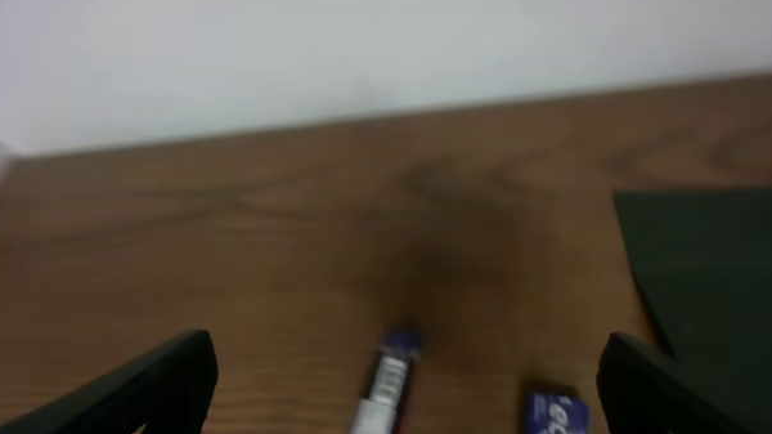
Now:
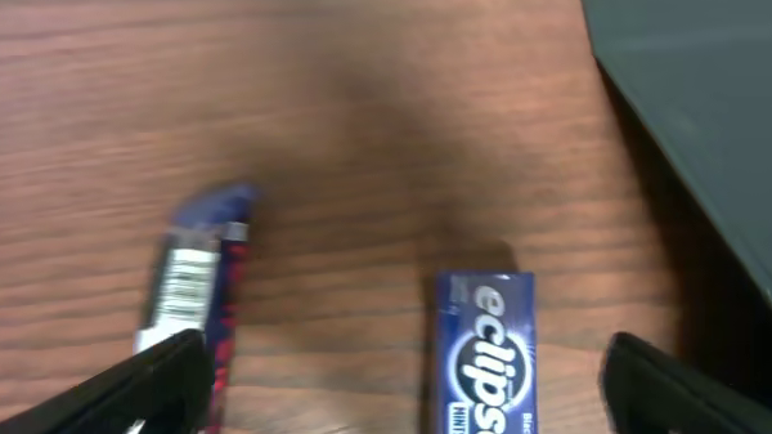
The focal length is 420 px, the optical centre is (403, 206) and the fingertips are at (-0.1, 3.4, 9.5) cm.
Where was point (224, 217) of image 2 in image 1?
[411, 344]
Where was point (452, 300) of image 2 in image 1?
[535, 410]
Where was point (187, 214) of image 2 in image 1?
[390, 339]
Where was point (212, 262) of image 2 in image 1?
[403, 368]
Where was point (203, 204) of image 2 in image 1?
[399, 335]
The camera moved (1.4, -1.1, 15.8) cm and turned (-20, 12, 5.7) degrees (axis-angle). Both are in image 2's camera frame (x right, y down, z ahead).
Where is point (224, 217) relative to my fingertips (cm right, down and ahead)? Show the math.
Same point in image 1: (411, 344)
Lens distortion: small
Without the rotation = (411, 344) rotated by (20, -12, -5.7) degrees = (329, 196)
Disparity in x = 329 - 224 = 105 px
Pixels from centre = 329 - 403 = -74 px
Depth = (focal length × move right - pixels from centre × move ahead) / disparity = (420 × 1.4 - (-74) × 15.8) / 105 = (588 - (-1169.2)) / 105 = 1757.2 / 105 = 16.7 cm
Right of the camera = (x - centre x) × depth / focal length = (224 - 403) × 16.7 / 420 = -7.1 cm
Down from the camera = (y - centre y) × depth / focal length = (217 - 206) × 16.7 / 420 = 0.4 cm
From the fingertips = (right, down, depth) - fingertips = (-7.1, 0.4, 16.7) - (-0.1, 3.4, 9.5) = (-7.0, -3.0, 7.2) cm
Is that point where the fingertips would close? no
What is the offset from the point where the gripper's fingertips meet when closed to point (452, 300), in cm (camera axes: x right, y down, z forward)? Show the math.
Same point in image 1: (535, 410)
Lens distortion: small
Without the rotation = (535, 410) rotated by (20, -12, -5.7) degrees = (445, 237)
Disparity in y = 237 - 300 = -63 px
Pixels from centre = 237 - 206 = 31 px
Depth = (focal length × move down - pixels from centre × move ahead) / disparity = (420 × (-1.1) - 31 × 15.8) / (-63) = (-462 - 489.8) / (-63) = -951.8 / (-63) = 15.1 cm
Right of the camera = (x - centre x) × depth / focal length = (452 - 403) × 15.1 / 420 = 1.8 cm
Down from the camera = (y - centre y) × depth / focal length = (300 - 206) × 15.1 / 420 = 3.4 cm
From the fingertips = (right, down, depth) - fingertips = (1.8, 3.4, 15.1) - (-0.1, 3.4, 9.5) = (1.9, 0.0, 5.6) cm
Is that point where the fingertips would close? no
